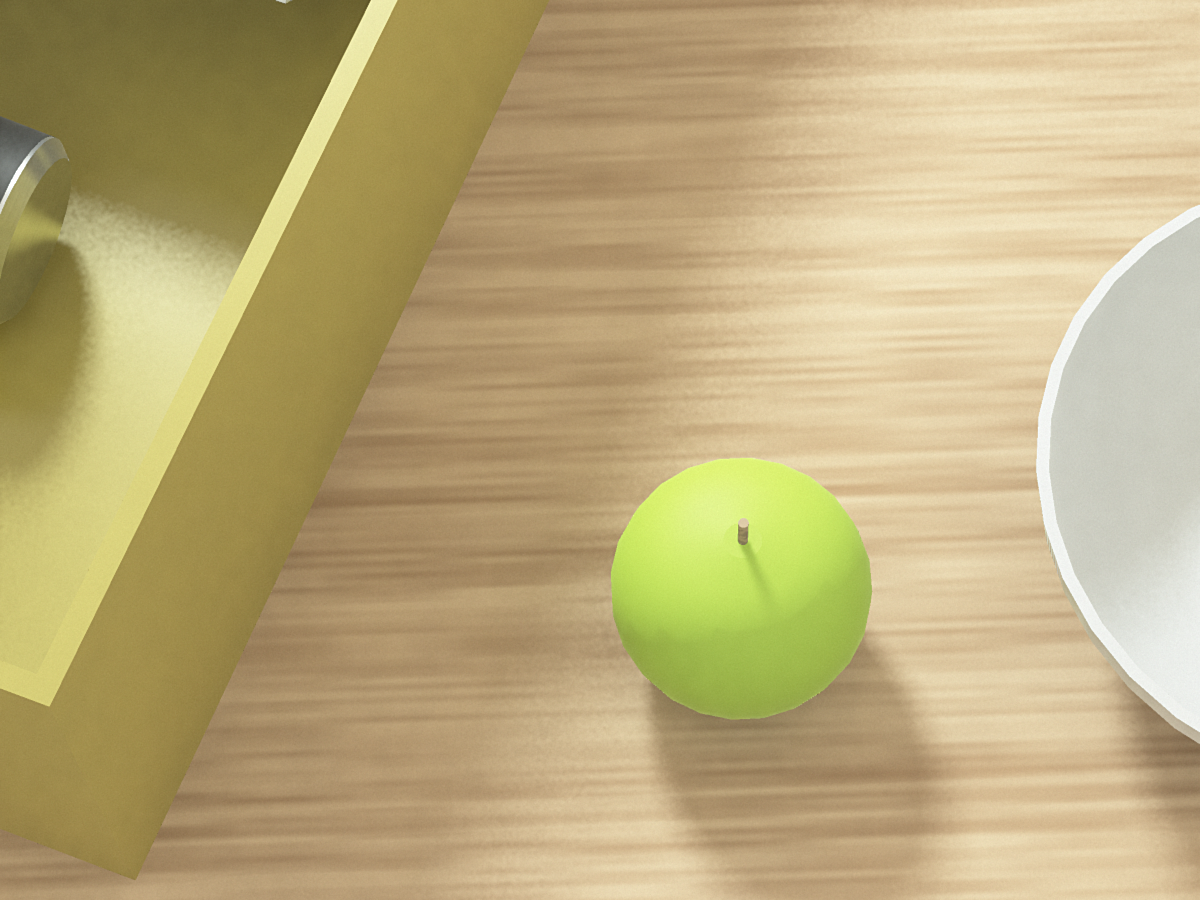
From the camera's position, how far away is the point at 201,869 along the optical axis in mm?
806

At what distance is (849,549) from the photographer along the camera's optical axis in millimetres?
786

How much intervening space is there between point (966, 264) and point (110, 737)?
26.9cm

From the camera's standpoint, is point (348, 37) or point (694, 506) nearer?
point (694, 506)

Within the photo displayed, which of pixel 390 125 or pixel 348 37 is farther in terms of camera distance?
pixel 348 37

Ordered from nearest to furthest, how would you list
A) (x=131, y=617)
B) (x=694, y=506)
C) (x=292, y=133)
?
1. (x=131, y=617)
2. (x=694, y=506)
3. (x=292, y=133)

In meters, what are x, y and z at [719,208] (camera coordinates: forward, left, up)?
(0.881, -0.032, 0.065)

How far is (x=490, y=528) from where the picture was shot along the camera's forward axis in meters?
0.843

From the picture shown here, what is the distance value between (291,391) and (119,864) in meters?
0.122

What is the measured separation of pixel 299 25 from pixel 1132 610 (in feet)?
0.921

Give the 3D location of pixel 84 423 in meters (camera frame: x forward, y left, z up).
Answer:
(0.855, 0.134, 0.007)

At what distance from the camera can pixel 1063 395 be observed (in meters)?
0.812

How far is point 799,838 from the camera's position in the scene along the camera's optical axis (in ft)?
2.644

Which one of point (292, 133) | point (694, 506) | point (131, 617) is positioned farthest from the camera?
point (292, 133)

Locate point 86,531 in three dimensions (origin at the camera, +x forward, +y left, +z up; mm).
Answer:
(842, 131, -21)

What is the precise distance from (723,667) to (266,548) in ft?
0.403

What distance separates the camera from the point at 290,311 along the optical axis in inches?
30.34

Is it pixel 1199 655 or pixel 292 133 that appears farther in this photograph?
pixel 292 133

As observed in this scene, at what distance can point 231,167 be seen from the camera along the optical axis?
887 millimetres

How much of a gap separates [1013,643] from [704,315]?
12.1 cm

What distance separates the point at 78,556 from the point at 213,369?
0.418ft

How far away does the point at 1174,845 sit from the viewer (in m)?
0.803

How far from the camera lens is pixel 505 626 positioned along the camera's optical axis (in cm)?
83.2
